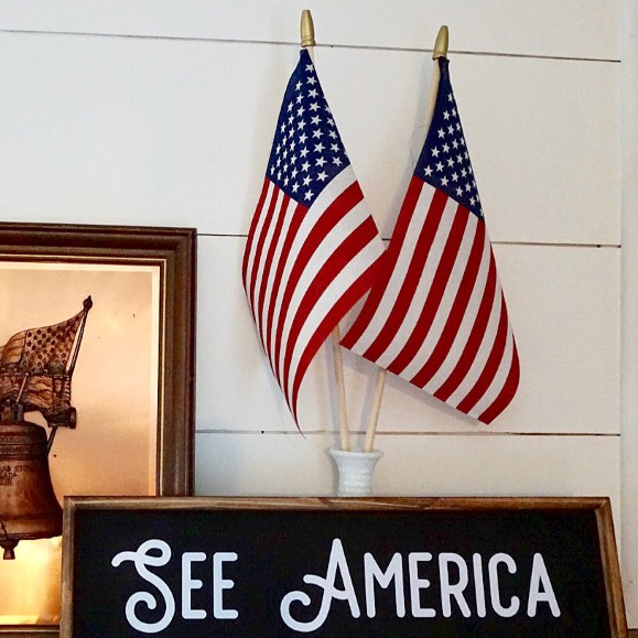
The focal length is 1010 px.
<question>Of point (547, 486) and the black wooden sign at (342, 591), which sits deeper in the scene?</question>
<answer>The farther one is point (547, 486).</answer>
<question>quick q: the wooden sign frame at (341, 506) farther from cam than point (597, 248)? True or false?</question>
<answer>false</answer>
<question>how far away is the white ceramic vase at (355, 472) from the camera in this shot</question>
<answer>About 98.1 cm.</answer>
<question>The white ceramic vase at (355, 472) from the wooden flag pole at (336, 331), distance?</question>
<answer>Close to 13.9 cm.</answer>
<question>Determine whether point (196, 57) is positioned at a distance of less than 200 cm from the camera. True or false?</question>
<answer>true</answer>
